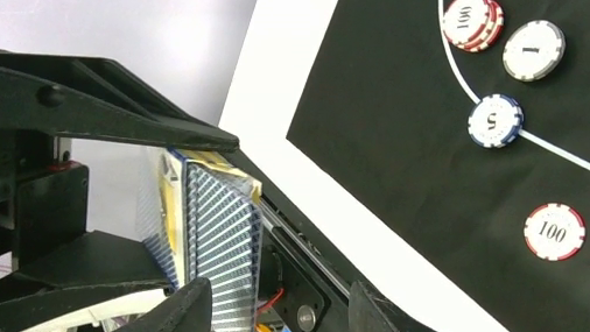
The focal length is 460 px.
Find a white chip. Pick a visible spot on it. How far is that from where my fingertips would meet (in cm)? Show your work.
Where the fingertips would meet: pixel (279, 289), depth ≈ 14.9 cm
White chip: pixel (554, 227), depth ≈ 31.9 cm
Forward = object depth - fingertip depth = 31.9 - 14.9 = 17.0 cm
Right of the fingertips ≈ 18.9 cm
Down from the fingertips ≈ -2.1 cm
Total distance = √(forward² + right² + down²) = √(17.0² + 18.9² + (-2.1)²) = 25.5 cm
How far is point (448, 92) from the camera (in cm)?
39.0
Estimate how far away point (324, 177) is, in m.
0.515
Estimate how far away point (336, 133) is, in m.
0.501
